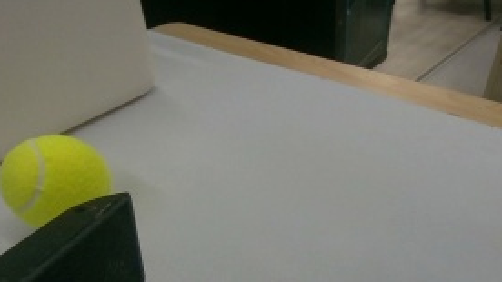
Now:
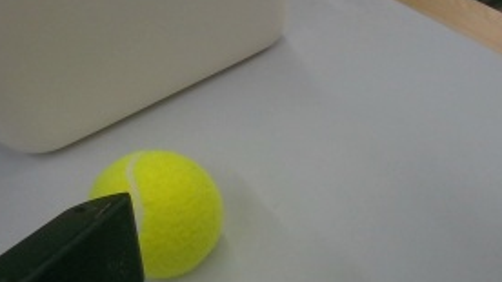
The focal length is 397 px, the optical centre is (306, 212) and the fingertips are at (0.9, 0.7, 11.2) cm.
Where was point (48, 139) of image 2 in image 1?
out of view
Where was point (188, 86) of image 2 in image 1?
[79, 124]
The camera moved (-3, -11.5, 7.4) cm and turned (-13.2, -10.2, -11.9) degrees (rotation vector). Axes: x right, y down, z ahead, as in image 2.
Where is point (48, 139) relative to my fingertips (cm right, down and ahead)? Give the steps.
In image 1: out of view, so can't triangulate
Depth ≈ 26.2 cm
Right of the camera ≈ -17.2 cm
Down from the camera ≈ -4.9 cm
Offset = (right, down, depth) - fingertips = (-17.2, -4.9, 26.2) - (0.9, 0.7, 11.2) = (-18.1, -5.6, 15.0) cm
Between the fingers? no
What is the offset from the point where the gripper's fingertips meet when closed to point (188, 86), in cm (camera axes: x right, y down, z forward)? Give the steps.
In image 1: (79, 124)
Lens distortion: small
With the camera's turn undone = (79, 124) rotated by (13.2, 10.2, 11.9) degrees = (181, -7)
Disparity in y = -7 - 86 = -93 px
Pixels from centre = -7 - 212 = -219 px
Depth = (focal length × move down - pixels from centre × move ahead) / disparity = (397 × (-11.5) - (-219) × 7.4) / (-93) = (-4565.5 - (-1620.6)) / (-93) = -2944.9 / (-93) = 31.7 cm
Right of the camera = (x - centre x) × depth / focal length = (188 - 306) × 31.7 / 397 = -9.4 cm
Down from the camera = (y - centre y) × depth / focal length = (86 - 212) × 31.7 / 397 = -10.1 cm
Offset = (right, down, depth) - fingertips = (-9.4, -10.1, 31.7) - (0.9, 0.7, 11.2) = (-10.3, -10.8, 20.5) cm
Between the fingers? no
